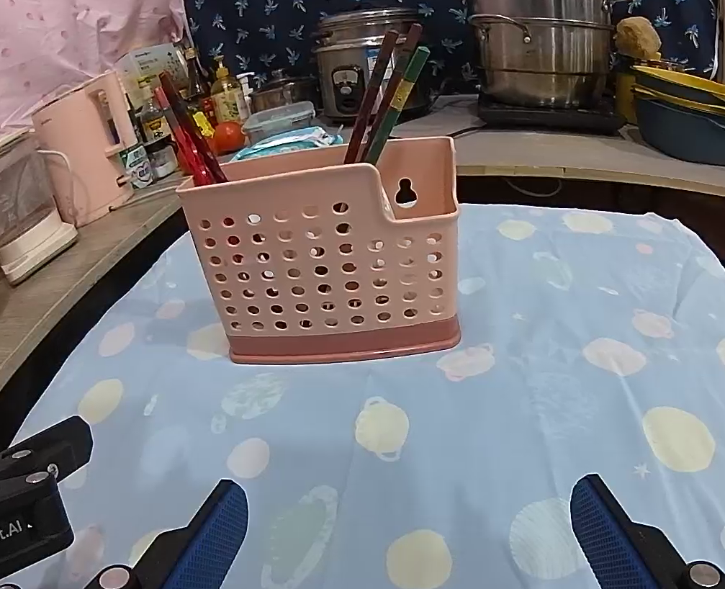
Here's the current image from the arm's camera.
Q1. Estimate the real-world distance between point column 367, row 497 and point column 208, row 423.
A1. ~0.134 meters

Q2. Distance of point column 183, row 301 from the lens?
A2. ~0.441 meters

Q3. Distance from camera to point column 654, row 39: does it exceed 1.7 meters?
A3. No

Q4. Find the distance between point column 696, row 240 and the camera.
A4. ~0.428 meters

